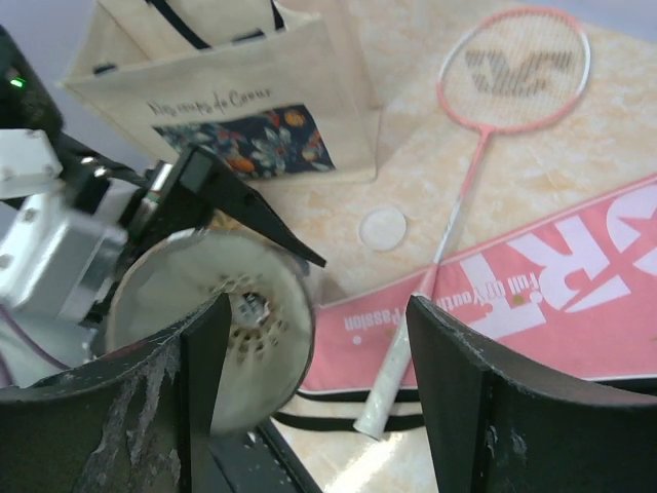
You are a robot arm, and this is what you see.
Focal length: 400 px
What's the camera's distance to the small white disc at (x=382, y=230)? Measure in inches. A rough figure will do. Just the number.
21
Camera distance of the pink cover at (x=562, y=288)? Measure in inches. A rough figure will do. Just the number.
17
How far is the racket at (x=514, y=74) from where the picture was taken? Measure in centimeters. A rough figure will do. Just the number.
58
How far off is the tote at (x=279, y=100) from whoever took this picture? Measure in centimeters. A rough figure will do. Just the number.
47
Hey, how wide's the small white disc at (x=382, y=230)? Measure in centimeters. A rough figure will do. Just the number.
6
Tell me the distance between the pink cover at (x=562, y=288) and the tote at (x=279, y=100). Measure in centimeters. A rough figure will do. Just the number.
38
